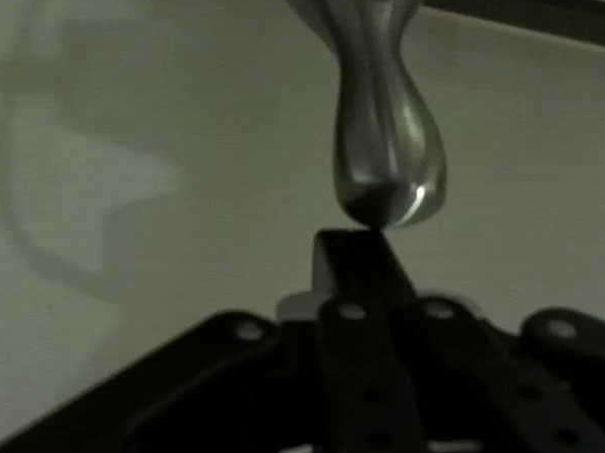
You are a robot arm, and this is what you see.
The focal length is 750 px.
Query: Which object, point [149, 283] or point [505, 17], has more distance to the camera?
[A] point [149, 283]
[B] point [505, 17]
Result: [B] point [505, 17]
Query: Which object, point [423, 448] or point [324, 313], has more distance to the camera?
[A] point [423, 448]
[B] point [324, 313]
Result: [B] point [324, 313]
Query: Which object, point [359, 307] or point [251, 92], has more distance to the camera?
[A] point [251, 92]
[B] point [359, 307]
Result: [A] point [251, 92]
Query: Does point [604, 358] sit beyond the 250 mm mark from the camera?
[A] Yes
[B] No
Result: [B] No
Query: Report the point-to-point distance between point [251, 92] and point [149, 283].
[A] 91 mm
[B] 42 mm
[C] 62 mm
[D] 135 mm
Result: [A] 91 mm
